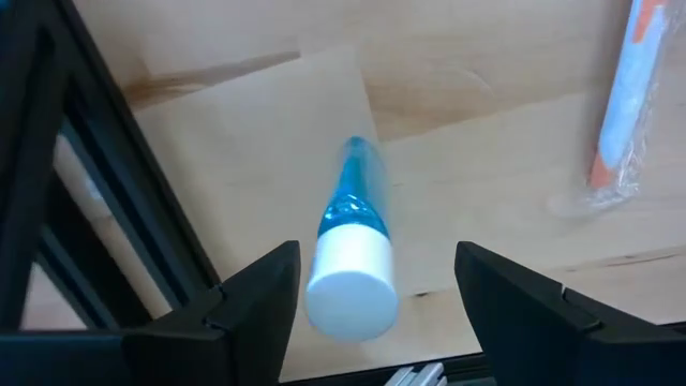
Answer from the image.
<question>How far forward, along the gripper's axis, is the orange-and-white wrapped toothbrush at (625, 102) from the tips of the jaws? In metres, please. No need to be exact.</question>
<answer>Close to 0.04 m.</answer>
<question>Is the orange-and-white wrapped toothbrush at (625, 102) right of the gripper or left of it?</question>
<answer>The orange-and-white wrapped toothbrush at (625, 102)? right.</answer>
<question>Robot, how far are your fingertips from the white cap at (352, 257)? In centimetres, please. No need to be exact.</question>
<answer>3 cm, roughly.</answer>
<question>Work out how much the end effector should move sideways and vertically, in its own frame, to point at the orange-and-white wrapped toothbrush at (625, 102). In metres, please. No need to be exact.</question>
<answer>Go 0.10 m right and 0.04 m up.</answer>
